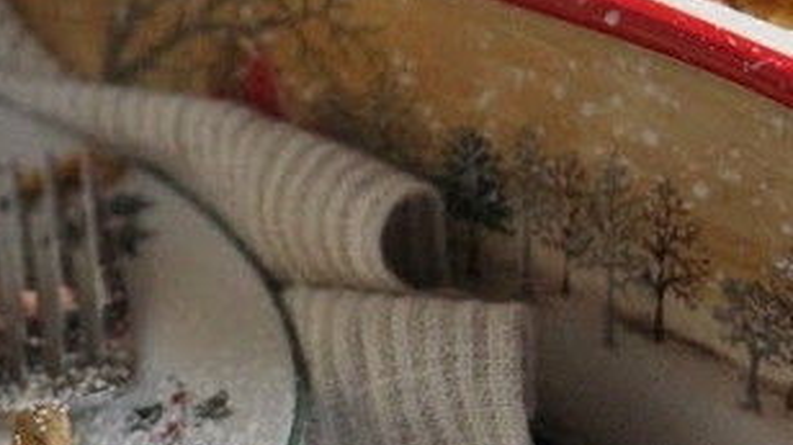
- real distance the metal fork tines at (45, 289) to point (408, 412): 59 mm
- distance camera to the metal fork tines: 550 mm
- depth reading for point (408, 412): 521 mm
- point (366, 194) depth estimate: 540 mm
